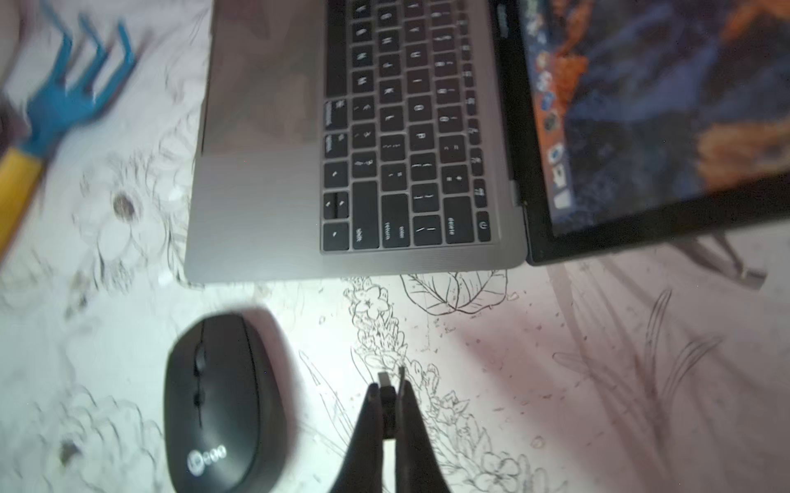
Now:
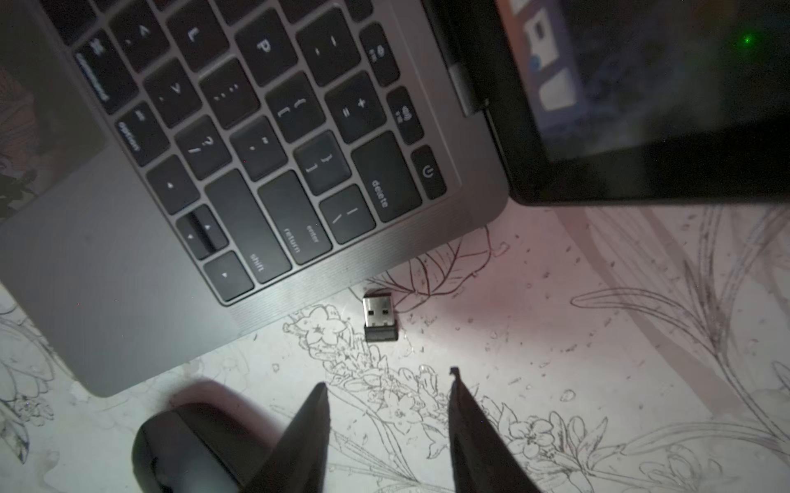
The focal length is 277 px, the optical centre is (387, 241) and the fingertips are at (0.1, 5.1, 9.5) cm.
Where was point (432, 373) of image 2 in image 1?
[436, 374]
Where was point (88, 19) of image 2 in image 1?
[342, 93]
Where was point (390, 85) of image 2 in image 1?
[477, 176]
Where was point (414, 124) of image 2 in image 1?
[483, 198]
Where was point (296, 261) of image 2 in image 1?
[383, 244]
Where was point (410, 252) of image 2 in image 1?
[455, 267]
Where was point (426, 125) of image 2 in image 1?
[489, 201]
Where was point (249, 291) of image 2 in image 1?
[343, 250]
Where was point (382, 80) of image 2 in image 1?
[474, 172]
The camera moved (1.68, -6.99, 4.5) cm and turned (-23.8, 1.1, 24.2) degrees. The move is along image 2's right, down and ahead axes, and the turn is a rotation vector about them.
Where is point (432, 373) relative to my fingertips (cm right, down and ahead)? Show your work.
Match in image 1: (436, 374)
Lens distortion: small
With the camera's turn undone = (436, 374) rotated by (23.8, -1.1, -24.2) degrees = (450, 226)
Shift in y = 226 - 373 = -147 px
Pixels from centre = 226 - 241 = -15 px
Depth = (focal length * move down - pixels from centre * move ahead) / shift = (277 * (-6.99) - (-15) * 4.5) / (-147) = (-1936.23 - (-67.5)) / (-147) = -1868.73 / (-147) = 12.7 cm
Right of the camera: about 2.0 cm
Down from the camera: about 5.6 cm
Offset = (right, down, depth) - fingertips = (2.0, 5.6, 12.7) - (0.1, 5.1, 9.5) = (1.9, 0.5, 3.2) cm
If I closed now, would that point be between the fingertips? no
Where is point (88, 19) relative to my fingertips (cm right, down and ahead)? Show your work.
Match in image 1: (342, 93)
Lens distortion: small, but non-square pixels can throw off triangulation
Estimated depth: about 9.4 cm
Right of the camera: about -10.2 cm
Down from the camera: about -7.1 cm
Offset = (right, down, depth) - fingertips = (-10.2, -7.1, 9.4) - (0.1, 5.1, 9.5) = (-10.3, -12.2, -0.1) cm
If I closed now, would that point be between the fingertips? no
